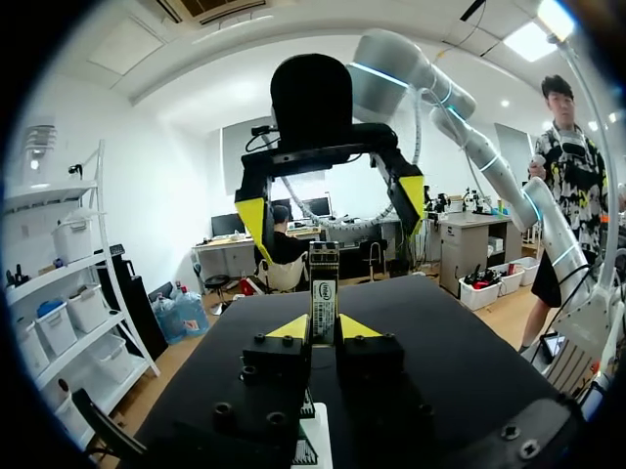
Can you measure the module at (323, 288) to pixel (466, 336), in centimetres?
40.0 cm
Of pixel (171, 352) and pixel (466, 336), which has the smaller depth?
Pixel (466, 336)
Is the module at (323, 288) or is pixel (410, 106) the farther one from the camera?
Pixel (410, 106)
depth check: pixel (456, 204) beyond pixel (407, 363)? (Y/N)
Y
